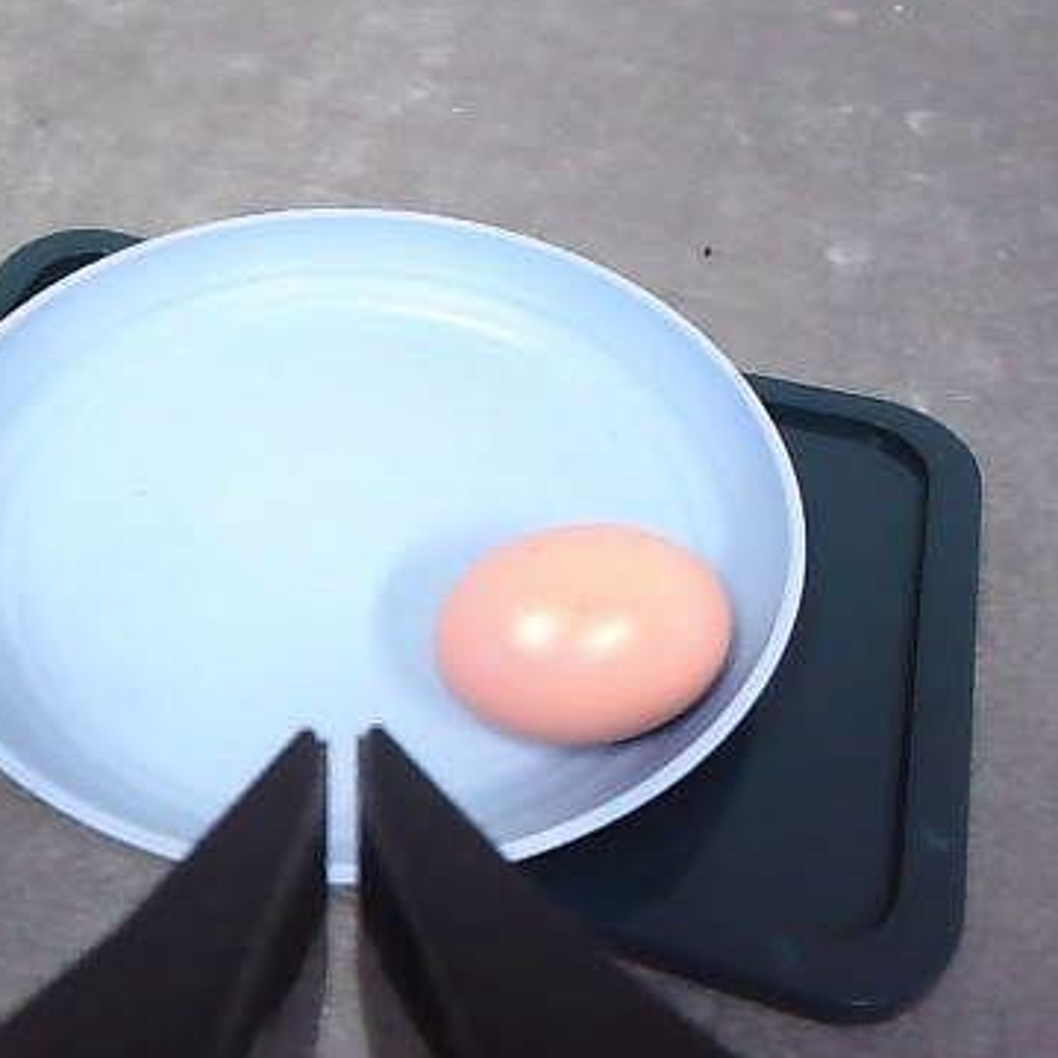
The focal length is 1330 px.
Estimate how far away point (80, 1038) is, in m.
0.073
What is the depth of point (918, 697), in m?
0.281
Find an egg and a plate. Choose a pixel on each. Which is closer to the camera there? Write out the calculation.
Egg: at (583, 630), depth ≈ 25.4 cm
Plate: at (198, 495), depth ≈ 32.1 cm
Comparison: 25.4 < 32.1
Answer: egg
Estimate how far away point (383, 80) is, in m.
0.468
